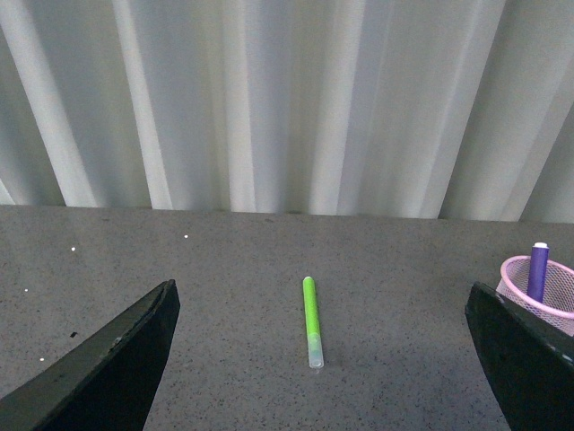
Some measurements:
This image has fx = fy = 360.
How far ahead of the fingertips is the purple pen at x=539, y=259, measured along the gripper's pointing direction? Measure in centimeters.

about 24.3 cm

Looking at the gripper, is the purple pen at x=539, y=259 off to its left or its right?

right

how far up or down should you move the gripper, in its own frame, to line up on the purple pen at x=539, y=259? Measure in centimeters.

16.6 cm down

